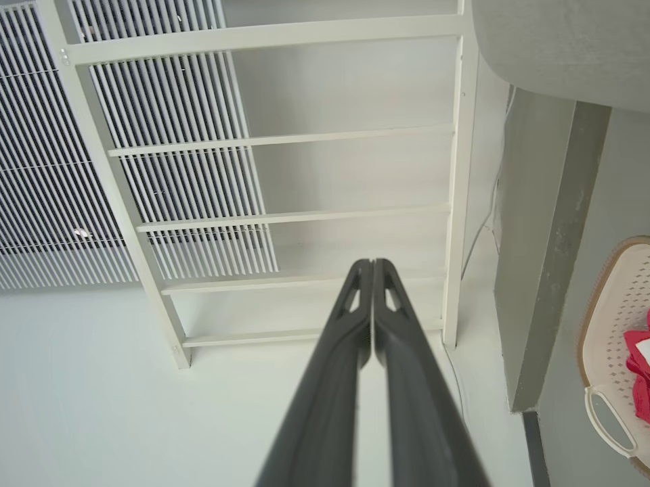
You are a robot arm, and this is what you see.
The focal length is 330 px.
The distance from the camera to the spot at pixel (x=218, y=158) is 0.86 m.
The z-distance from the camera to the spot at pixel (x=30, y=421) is 1.14 m.
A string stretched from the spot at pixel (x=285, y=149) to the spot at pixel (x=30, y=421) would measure 1.21 m.
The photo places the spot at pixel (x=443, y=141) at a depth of 0.97 m.
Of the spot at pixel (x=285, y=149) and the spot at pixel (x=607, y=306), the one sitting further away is the spot at pixel (x=285, y=149).
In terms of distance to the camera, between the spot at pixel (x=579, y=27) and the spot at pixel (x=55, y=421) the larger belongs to the spot at pixel (x=55, y=421).
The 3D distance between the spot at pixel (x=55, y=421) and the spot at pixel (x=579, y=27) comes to 1.56 m.
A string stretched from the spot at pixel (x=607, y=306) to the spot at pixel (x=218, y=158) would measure 0.86 m.
